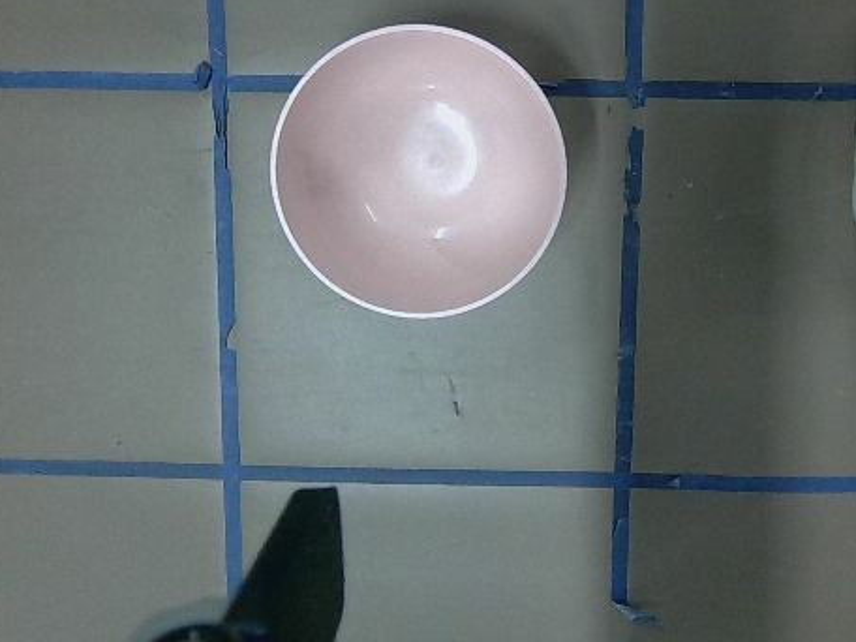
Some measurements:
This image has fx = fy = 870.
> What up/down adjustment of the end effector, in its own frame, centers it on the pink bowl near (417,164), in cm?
up 3.6 cm
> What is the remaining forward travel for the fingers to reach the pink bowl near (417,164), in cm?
~34.3 cm
